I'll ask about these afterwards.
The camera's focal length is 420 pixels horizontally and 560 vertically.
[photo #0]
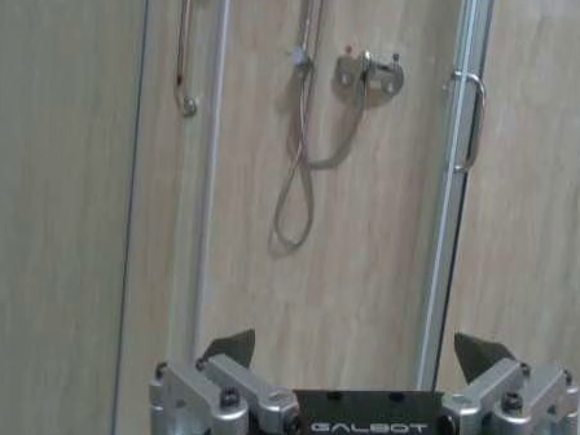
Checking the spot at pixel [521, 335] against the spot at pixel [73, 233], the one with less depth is the spot at pixel [73, 233].
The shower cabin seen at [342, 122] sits 1261 millimeters from the camera.
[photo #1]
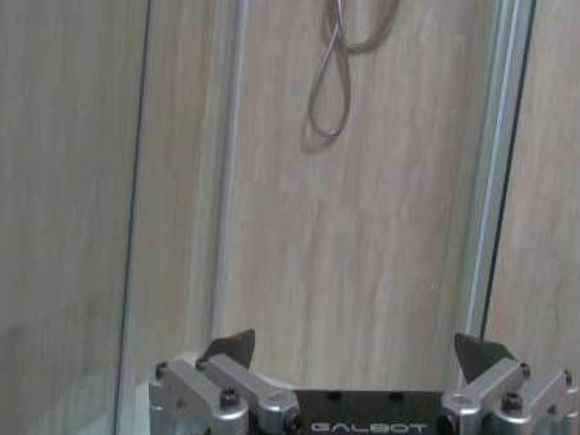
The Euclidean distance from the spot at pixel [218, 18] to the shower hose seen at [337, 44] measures 361 millimeters.
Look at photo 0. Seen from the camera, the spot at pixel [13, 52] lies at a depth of 765 millimeters.
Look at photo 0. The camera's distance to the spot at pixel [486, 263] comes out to 1197 millimeters.
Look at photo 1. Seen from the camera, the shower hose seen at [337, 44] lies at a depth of 1180 millimeters.
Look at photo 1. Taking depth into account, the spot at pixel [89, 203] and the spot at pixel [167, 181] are 426 millimeters apart.
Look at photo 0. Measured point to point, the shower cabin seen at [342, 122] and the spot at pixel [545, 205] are 619 millimeters apart.
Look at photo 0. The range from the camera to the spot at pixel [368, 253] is 1270 millimeters.
